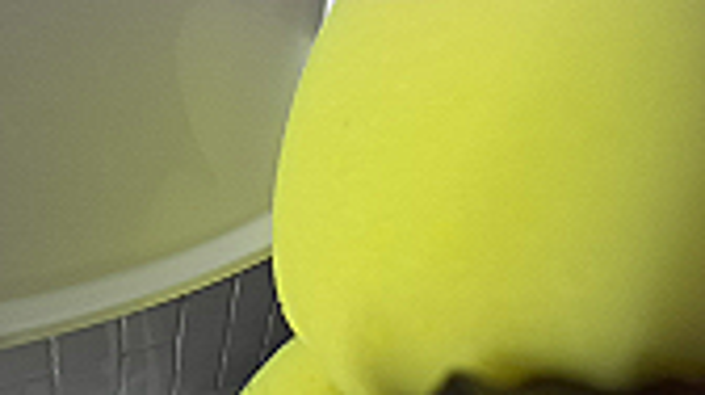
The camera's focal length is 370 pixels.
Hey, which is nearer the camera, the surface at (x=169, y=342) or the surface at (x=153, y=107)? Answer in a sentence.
Looking at the surface at (x=169, y=342) and the surface at (x=153, y=107), the camera sits closer to the surface at (x=153, y=107).
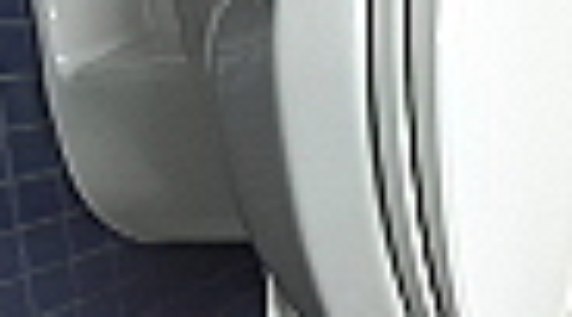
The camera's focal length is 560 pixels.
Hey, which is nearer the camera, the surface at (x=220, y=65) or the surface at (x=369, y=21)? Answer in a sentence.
Looking at the surface at (x=220, y=65) and the surface at (x=369, y=21), the camera sits closer to the surface at (x=369, y=21).
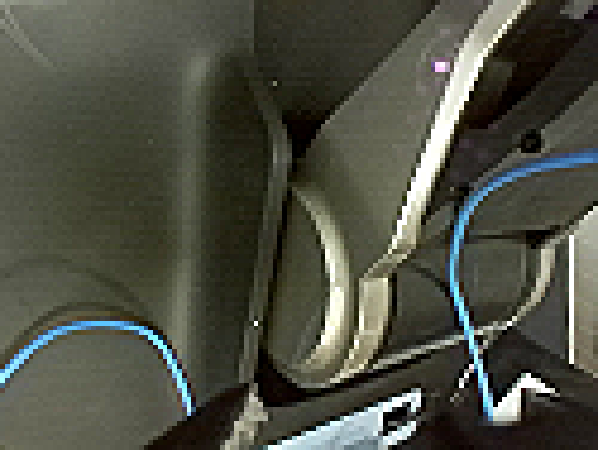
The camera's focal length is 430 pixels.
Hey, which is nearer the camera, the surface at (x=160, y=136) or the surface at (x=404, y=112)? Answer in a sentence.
Looking at the surface at (x=160, y=136) and the surface at (x=404, y=112), the camera sits closer to the surface at (x=404, y=112).
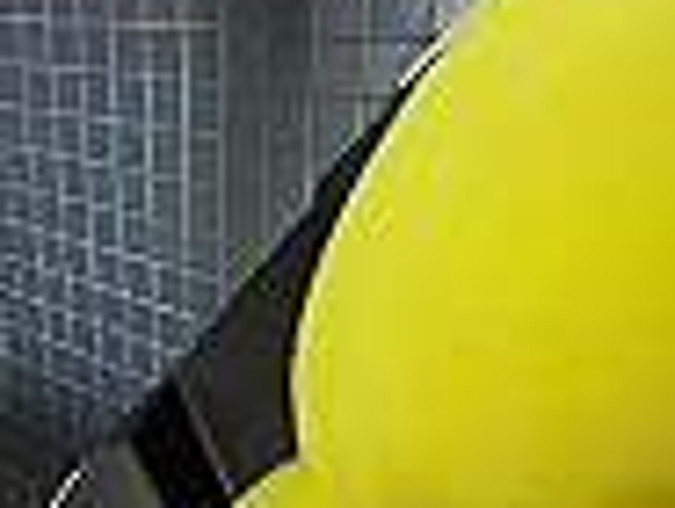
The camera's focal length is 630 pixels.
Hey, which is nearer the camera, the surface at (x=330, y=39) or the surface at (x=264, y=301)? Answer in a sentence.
Looking at the surface at (x=330, y=39) and the surface at (x=264, y=301), the camera sits closer to the surface at (x=264, y=301).
